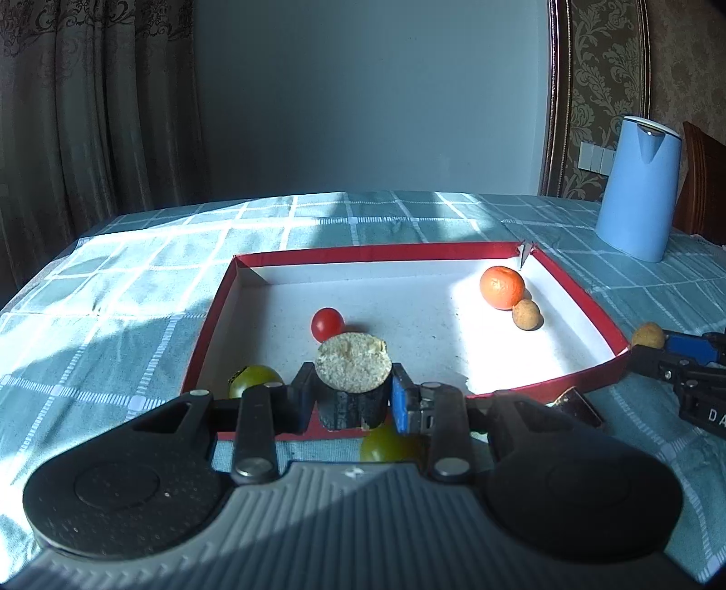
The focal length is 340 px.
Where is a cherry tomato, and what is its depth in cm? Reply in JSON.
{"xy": [327, 323], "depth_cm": 24.8}
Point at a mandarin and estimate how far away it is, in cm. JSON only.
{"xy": [502, 287], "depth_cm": 28.4}
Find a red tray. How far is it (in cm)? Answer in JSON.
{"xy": [585, 295], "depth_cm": 26.0}
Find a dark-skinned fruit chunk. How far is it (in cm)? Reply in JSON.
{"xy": [353, 384], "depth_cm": 12.9}
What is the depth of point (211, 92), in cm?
103.3
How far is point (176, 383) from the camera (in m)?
0.220
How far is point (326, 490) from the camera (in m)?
0.054
